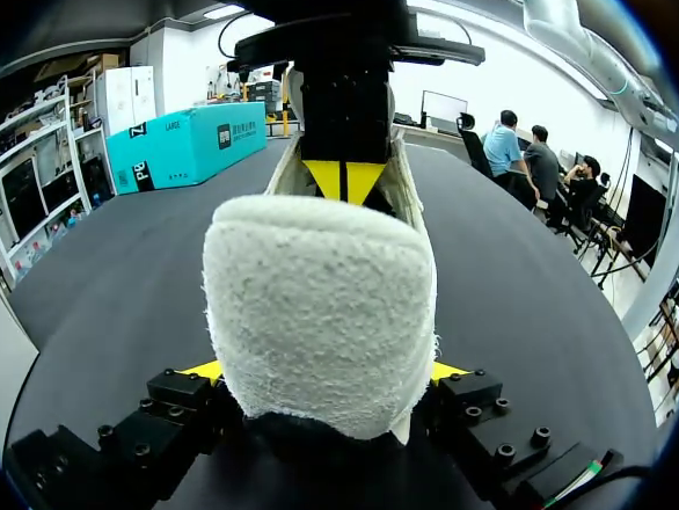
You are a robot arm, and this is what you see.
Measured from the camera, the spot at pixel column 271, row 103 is 236.6 centimeters away.
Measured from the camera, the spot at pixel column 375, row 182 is 12.9 centimeters away.
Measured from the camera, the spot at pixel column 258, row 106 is 60.8 centimeters away.
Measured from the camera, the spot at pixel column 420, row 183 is 44.1 centimeters away.
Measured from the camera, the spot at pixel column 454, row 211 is 34.2 centimeters away.
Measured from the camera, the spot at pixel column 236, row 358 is 5.2 centimeters away.
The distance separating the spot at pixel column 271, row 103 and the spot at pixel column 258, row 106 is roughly 225.4 centimeters.
